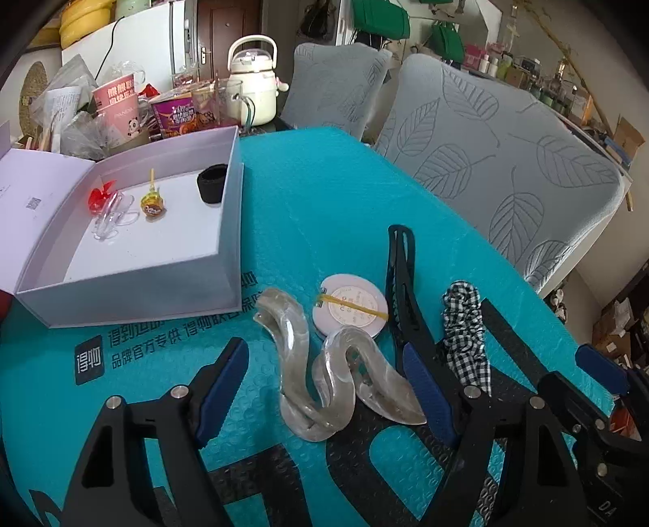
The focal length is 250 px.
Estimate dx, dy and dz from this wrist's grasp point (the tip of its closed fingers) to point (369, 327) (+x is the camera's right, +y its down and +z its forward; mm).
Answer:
(30, 0, 26)

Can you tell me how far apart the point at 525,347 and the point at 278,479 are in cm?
21.7

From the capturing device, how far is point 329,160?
1.001 feet

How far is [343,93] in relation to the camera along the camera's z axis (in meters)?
0.55

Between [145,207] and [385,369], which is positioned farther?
[145,207]

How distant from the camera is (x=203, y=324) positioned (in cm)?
16.0

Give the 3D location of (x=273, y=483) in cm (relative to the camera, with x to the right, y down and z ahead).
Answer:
(-2.8, 11.8, 10.1)

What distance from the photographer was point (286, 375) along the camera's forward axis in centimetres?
11.4

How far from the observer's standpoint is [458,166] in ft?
1.12

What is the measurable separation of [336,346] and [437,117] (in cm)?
42.7

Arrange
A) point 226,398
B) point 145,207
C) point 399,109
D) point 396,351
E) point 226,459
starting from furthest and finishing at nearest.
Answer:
1. point 399,109
2. point 145,207
3. point 396,351
4. point 226,459
5. point 226,398

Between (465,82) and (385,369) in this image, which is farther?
(465,82)

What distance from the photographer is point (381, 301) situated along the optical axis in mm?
170

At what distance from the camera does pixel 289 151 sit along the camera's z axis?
31.8 centimetres

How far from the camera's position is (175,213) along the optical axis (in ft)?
0.75

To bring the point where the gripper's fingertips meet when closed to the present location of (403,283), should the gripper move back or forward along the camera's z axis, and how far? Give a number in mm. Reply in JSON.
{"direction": "forward", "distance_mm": 43}

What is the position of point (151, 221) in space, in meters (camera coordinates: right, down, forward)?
(-0.186, -0.057, 0.218)

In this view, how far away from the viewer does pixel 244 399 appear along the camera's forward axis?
0.13 m

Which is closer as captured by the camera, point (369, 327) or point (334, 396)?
point (334, 396)

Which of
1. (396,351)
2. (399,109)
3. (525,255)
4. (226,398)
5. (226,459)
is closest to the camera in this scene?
(226,398)

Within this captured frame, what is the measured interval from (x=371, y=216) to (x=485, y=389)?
0.618 feet

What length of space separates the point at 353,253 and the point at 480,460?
18.4cm

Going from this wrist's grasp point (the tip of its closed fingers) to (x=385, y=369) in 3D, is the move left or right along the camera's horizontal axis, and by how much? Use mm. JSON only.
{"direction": "right", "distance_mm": 32}

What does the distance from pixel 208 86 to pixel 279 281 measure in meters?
0.40

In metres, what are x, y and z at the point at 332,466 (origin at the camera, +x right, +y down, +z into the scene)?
(0.005, 0.109, 0.111)

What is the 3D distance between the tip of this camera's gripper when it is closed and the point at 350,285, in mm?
57

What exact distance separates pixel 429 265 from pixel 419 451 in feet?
0.51
